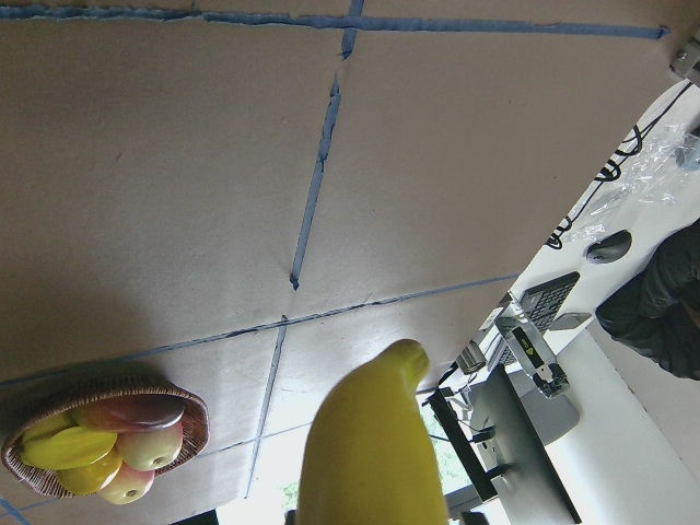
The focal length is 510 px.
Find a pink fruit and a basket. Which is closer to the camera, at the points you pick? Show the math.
Pink fruit: pixel (144, 412), depth ≈ 58.0 cm
Basket: pixel (39, 480), depth ≈ 64.5 cm
Compare the depths: 58.0 < 64.5
Closer to the camera: pink fruit
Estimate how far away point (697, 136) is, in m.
0.870
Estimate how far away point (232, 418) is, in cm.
83.0
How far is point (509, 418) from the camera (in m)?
1.070
